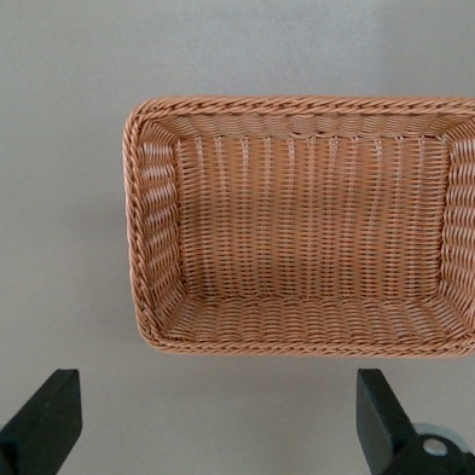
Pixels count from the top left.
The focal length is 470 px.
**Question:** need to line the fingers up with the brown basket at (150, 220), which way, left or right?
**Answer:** Left.

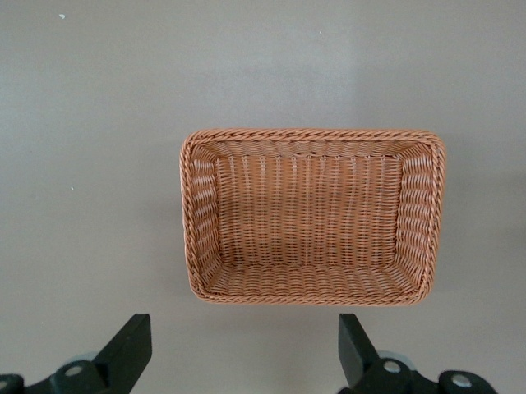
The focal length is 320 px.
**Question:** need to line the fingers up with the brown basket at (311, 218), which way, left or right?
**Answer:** Right.

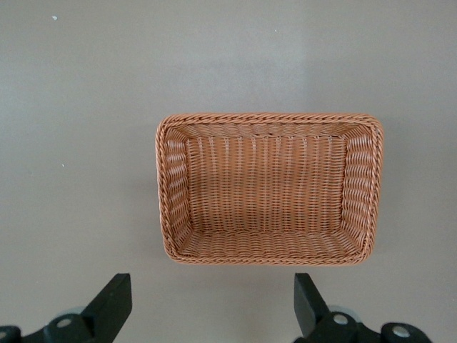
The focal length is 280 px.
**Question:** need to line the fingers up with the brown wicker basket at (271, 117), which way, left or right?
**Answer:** Right.

